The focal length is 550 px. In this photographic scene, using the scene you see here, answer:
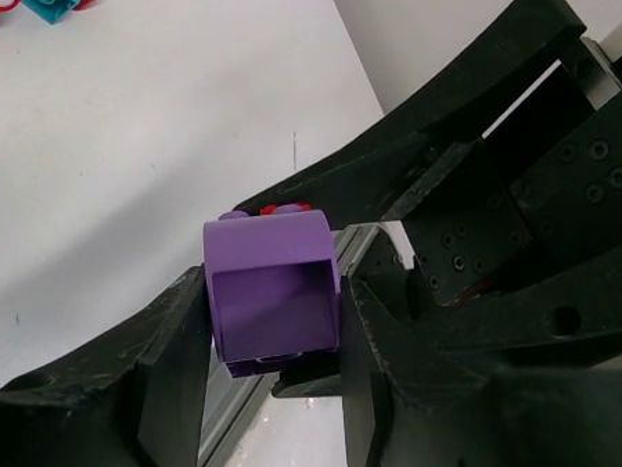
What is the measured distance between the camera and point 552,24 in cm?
15.4

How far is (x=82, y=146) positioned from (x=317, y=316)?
10.79 inches

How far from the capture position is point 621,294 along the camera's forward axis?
13.1 cm

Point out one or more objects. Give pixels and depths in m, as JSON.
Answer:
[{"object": "purple brick", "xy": [272, 305], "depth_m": 0.135}]

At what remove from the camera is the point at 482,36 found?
166mm

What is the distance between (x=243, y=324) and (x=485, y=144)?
0.358 ft

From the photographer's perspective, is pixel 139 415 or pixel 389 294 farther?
pixel 389 294

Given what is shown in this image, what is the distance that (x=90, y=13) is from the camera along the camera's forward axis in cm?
37.6

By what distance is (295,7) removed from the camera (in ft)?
1.991

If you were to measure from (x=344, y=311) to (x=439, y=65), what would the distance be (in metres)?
0.658

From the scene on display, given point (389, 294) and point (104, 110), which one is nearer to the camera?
point (104, 110)

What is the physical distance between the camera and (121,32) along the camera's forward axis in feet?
1.297

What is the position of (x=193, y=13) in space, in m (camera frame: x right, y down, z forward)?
(-0.102, -0.191, 0.465)

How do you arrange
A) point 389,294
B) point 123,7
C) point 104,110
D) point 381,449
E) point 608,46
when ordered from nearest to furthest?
point 381,449, point 608,46, point 104,110, point 123,7, point 389,294

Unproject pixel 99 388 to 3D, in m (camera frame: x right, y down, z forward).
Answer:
(-0.027, 0.020, 0.069)

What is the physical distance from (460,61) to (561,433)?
0.503 ft

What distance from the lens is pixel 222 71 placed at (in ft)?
1.579

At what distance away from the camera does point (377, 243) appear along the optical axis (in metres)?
0.627
